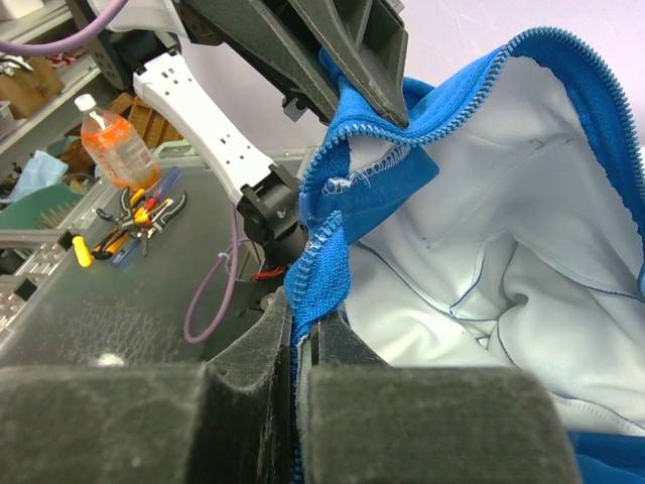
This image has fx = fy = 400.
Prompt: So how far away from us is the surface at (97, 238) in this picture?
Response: I'd say 0.756m.

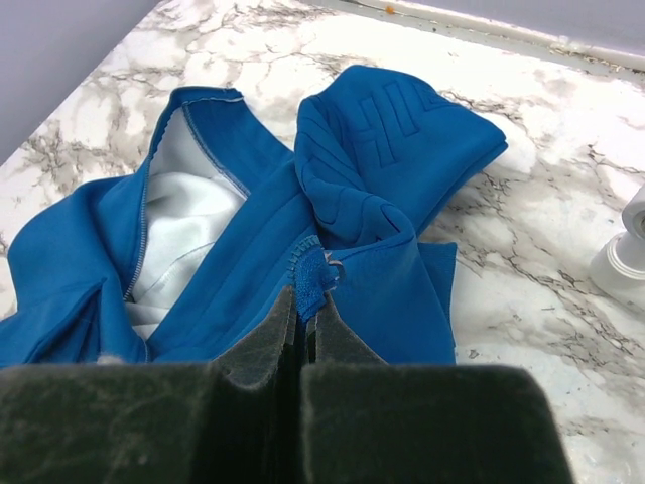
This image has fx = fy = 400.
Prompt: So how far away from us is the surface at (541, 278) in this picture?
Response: I'd say 0.302m.

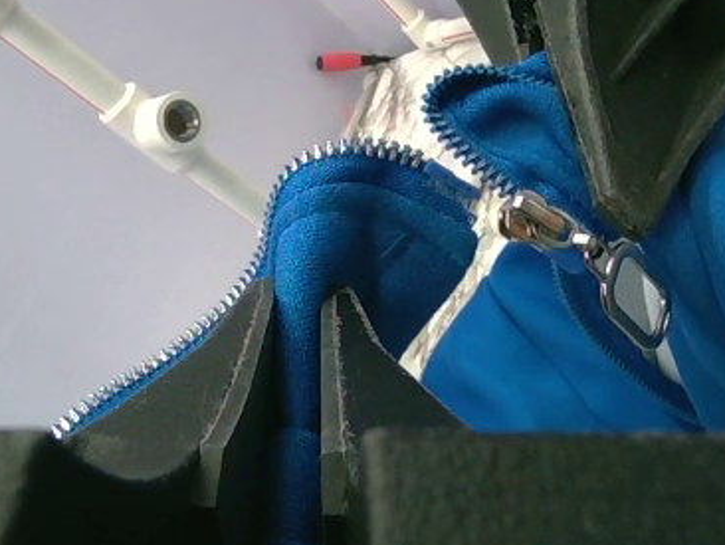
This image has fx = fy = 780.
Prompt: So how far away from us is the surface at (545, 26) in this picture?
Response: I'd say 0.175m.

